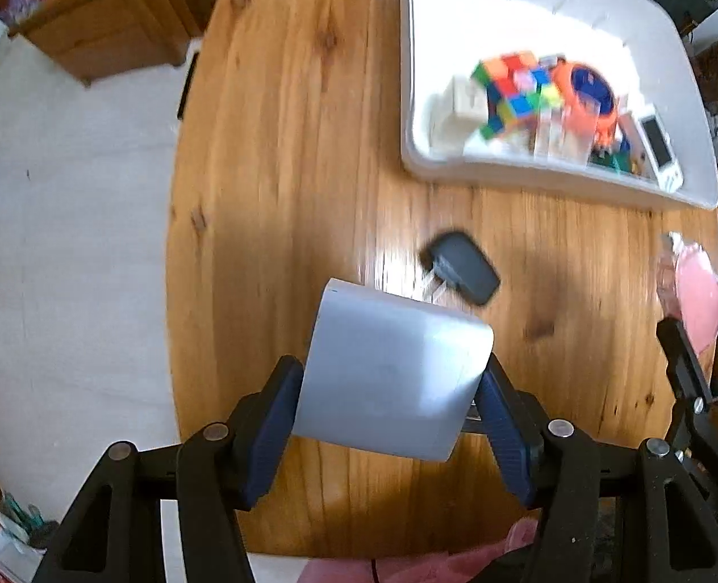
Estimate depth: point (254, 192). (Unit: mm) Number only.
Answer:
249
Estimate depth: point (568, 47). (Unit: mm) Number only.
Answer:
251
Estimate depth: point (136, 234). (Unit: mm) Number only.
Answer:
867
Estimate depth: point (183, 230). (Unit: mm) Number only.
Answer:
248
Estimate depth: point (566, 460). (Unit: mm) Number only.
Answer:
59
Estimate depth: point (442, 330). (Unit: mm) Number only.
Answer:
95
